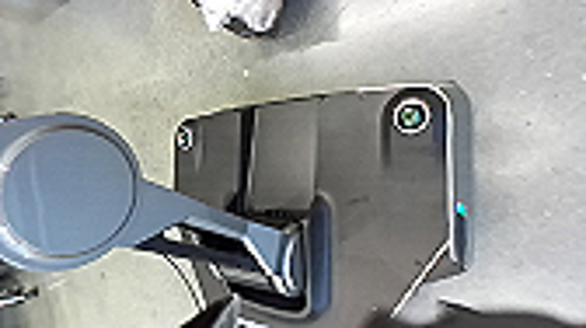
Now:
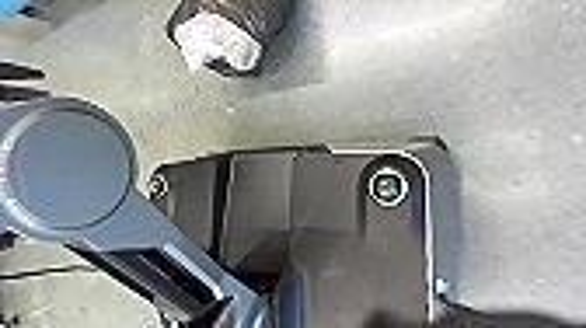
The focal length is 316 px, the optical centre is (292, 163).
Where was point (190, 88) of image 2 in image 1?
[204, 55]
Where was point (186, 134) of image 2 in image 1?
[203, 99]
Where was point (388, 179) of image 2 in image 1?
[413, 109]
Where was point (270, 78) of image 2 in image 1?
[287, 38]
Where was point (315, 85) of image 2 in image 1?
[332, 42]
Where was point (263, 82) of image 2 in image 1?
[280, 42]
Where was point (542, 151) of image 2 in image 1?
[552, 92]
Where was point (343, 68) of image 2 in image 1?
[360, 23]
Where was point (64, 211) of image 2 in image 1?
moved
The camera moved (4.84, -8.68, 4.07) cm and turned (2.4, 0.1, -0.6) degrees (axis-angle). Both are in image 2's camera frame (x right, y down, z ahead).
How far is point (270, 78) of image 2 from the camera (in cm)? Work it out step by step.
Same point in image 1: (287, 38)
Lens distortion: small
Without the rotation = (287, 38) rotated by (-2.4, -0.1, 0.6) degrees = (288, 53)
Parallax in y = 53 - 78 = -25 px
Pixels from centre = 53 - 163 = -110 px
Depth = (focal length * move down - pixels from centre * move ahead) / parallax = (316 * (-8.68) - (-110) * 4.07) / (-25) = (-2742.88 - (-447.7)) / (-25) = -2295.18 / (-25) = 91.8 cm
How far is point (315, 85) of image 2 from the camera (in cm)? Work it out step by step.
Same point in image 1: (332, 42)
Lens distortion: small
Without the rotation = (332, 42) rotated by (-2.4, -0.1, 0.6) degrees = (332, 57)
Parallax in y = 57 - 85 = -28 px
Pixels from centre = 57 - 163 = -106 px
Depth = (focal length * move down - pixels from centre * move ahead) / parallax = (316 * (-8.68) - (-106) * 4.07) / (-28) = (-2742.88 - (-431.42)) / (-28) = -2311.46 / (-28) = 82.6 cm
